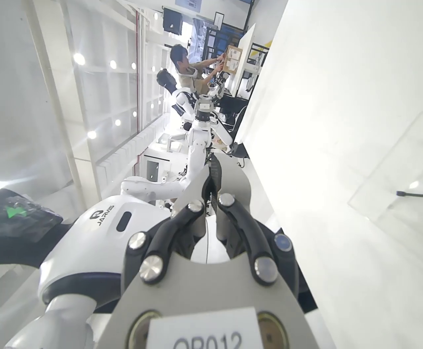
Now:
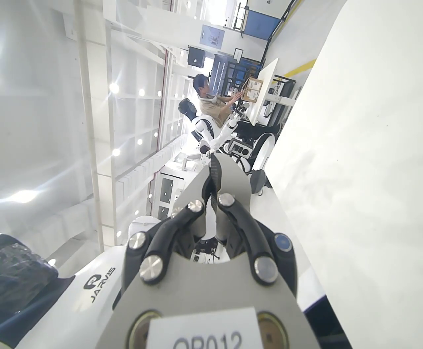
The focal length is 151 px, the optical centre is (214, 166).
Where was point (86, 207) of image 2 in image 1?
[67, 194]
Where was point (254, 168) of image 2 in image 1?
[236, 141]
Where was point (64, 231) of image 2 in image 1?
hidden
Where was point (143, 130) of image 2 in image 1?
[120, 109]
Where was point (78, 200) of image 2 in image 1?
[57, 187]
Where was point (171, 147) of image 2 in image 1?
[153, 127]
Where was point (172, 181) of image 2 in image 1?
[157, 163]
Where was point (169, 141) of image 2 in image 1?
[150, 121]
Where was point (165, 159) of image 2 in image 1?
[148, 141]
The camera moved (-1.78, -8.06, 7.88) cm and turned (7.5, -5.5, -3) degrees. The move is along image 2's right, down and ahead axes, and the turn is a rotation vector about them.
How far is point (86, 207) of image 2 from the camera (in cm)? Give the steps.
In image 1: (67, 194)
Lens distortion: too large to triangulate
Depth ≈ 380.9 cm
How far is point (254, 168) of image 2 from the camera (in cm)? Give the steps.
In image 1: (236, 141)
Lens distortion: small
With the camera's turn undone = (236, 141) rotated by (-7.5, 5.5, 3) degrees = (251, 162)
Parallax in y = 162 - 168 = -6 px, too small to triangulate
Depth ≈ 206.5 cm
